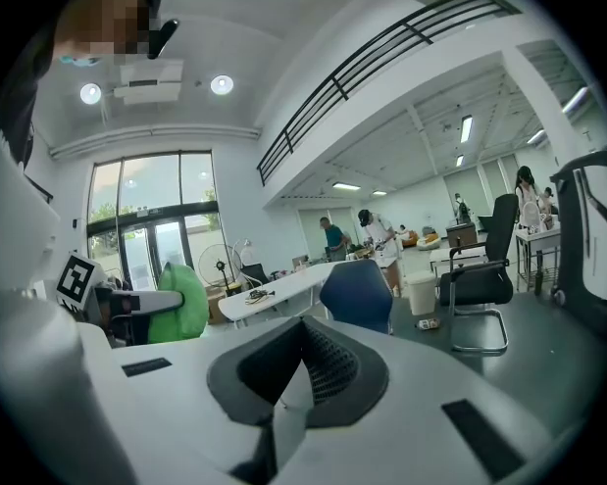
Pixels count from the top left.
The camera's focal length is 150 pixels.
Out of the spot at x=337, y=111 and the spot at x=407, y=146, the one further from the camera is the spot at x=407, y=146.
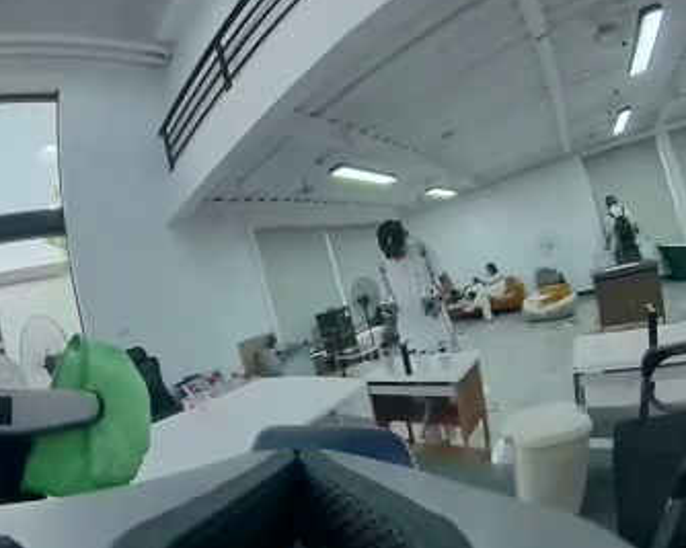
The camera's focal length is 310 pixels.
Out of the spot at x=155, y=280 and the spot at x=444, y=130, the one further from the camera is the spot at x=444, y=130.
